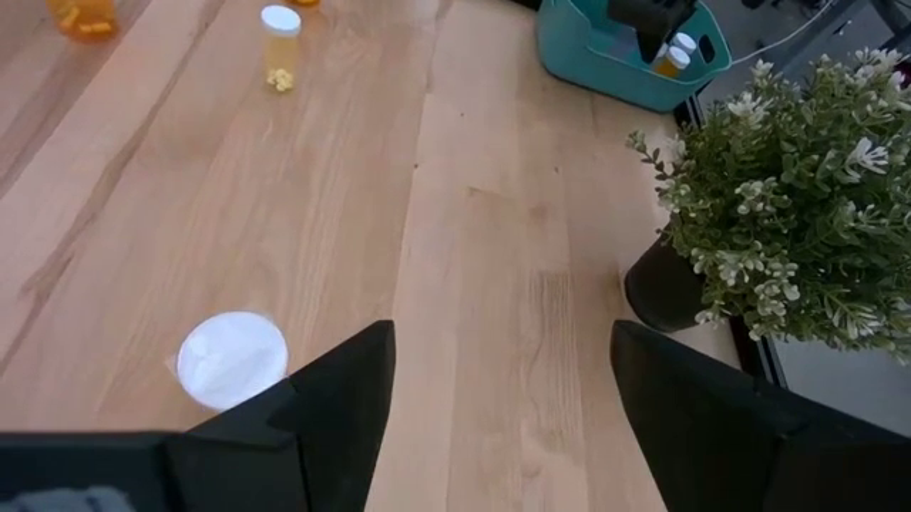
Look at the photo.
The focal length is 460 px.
> Which direction in the camera image, right or left, would you advise sending the gripper so it ends up nearer the white cap at 276,23?
left
> Sliding the white cap at 276,23 away from the bottle at 77,27? Push it right or left, as the camera sees it?
right
> Suppose you stand behind the camera facing the same way. Which shoulder, right or left, is the bottle at 77,27 farther from?
right
